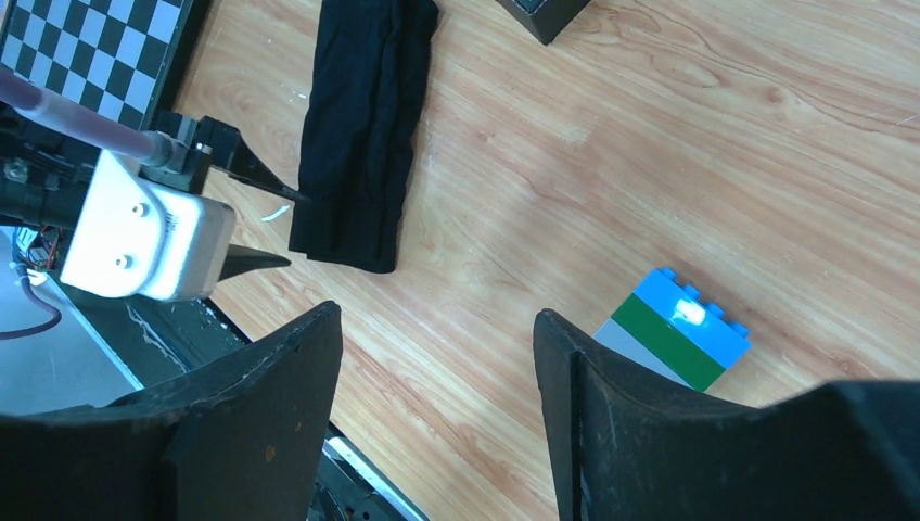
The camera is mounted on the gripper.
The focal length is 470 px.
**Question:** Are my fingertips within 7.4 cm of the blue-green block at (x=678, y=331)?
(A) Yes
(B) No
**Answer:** B

